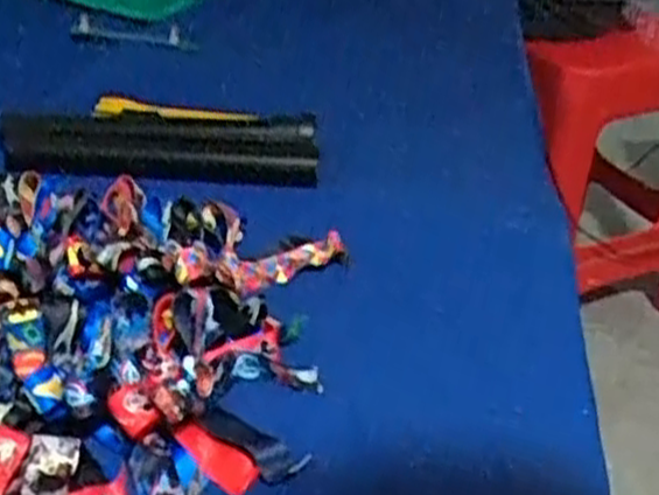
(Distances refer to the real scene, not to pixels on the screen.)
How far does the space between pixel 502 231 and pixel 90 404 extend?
0.943 feet

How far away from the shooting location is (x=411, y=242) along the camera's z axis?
0.691m

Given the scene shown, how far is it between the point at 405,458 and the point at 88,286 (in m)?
0.247

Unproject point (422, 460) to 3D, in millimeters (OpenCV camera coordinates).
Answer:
(62, 141, 616)

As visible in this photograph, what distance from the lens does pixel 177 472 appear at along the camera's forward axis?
1.427 ft

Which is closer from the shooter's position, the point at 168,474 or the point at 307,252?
the point at 168,474

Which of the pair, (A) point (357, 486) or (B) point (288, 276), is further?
(A) point (357, 486)

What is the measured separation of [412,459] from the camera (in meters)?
0.618

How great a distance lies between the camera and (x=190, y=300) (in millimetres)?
469

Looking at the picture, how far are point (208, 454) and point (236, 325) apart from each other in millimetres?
80

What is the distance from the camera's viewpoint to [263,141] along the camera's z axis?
2.170ft

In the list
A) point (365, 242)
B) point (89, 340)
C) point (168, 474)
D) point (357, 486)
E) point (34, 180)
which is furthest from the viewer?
point (365, 242)

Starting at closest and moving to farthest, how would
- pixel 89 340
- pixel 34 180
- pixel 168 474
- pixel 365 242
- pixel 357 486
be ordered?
pixel 168 474 < pixel 89 340 < pixel 34 180 < pixel 357 486 < pixel 365 242

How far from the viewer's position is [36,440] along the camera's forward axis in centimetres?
39.9

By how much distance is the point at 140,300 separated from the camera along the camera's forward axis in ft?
1.659

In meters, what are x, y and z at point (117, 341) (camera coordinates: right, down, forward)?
(-0.109, 0.048, 0.473)

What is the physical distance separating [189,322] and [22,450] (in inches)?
4.07

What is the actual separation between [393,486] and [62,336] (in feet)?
0.866

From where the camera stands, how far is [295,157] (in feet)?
2.151

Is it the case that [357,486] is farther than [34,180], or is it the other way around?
[357,486]

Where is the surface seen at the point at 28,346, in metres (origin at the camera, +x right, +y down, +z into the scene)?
(-0.150, 0.049, 0.461)

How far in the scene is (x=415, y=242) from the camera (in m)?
0.687

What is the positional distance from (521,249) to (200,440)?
0.837 ft
